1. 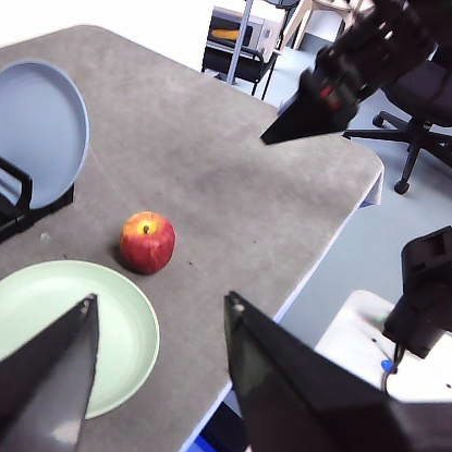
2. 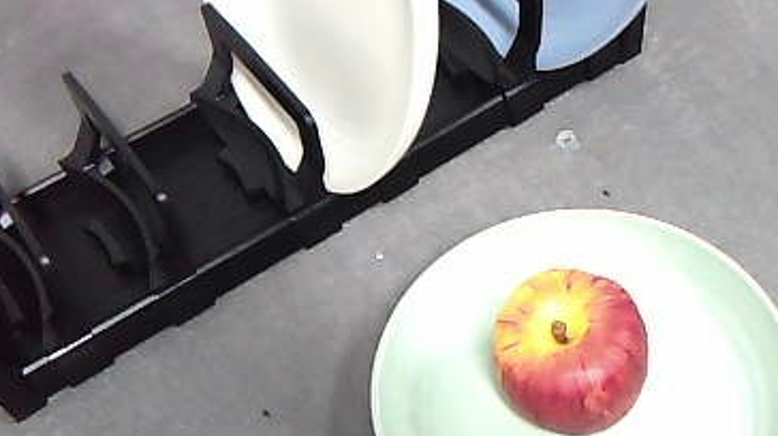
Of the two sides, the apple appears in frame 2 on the right.
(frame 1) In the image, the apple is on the left.
